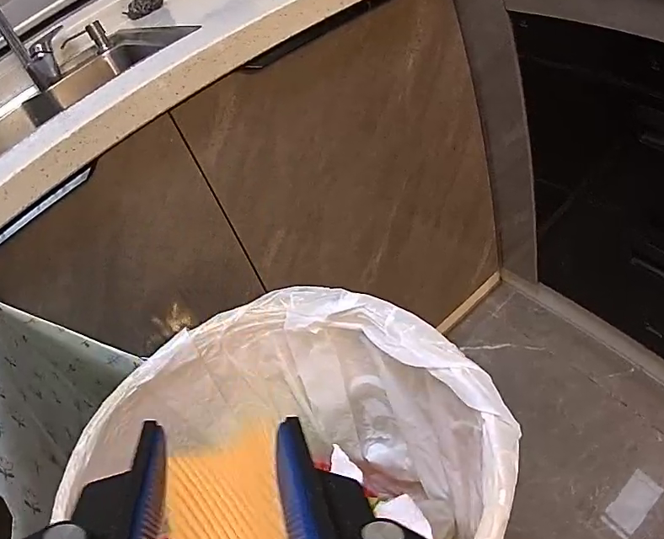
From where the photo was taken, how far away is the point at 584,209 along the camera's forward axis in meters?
0.853

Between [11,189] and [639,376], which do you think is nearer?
[11,189]

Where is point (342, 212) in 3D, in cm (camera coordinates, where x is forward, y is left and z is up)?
(79.3, -1.7, 8.6)

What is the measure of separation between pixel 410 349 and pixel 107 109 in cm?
41.8

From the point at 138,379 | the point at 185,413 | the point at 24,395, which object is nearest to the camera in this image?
the point at 138,379

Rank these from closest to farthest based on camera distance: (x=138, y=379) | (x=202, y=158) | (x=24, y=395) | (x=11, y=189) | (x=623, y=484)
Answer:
(x=138, y=379)
(x=24, y=395)
(x=11, y=189)
(x=202, y=158)
(x=623, y=484)

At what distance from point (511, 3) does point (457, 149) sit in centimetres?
28.8

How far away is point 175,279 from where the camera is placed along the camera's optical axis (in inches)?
25.93

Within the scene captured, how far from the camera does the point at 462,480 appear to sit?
11.96 inches

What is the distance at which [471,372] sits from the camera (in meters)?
0.250

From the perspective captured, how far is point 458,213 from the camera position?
0.976m

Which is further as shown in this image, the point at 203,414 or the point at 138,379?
the point at 203,414

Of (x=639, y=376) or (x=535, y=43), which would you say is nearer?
(x=535, y=43)

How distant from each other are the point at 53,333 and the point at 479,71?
77.4 centimetres

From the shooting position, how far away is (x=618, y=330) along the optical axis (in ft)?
3.119

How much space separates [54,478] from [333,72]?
1.936 feet

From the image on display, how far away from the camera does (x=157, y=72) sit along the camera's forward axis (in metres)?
0.535

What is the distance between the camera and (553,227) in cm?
95.3

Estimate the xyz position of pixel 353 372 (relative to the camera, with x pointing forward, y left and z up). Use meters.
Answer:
(0.335, -0.015, -0.066)

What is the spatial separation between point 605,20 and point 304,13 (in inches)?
16.02

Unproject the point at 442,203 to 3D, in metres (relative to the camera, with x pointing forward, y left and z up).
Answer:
(0.934, -0.203, 0.120)

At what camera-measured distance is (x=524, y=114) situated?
2.729 ft

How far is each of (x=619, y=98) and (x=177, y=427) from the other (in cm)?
71.3
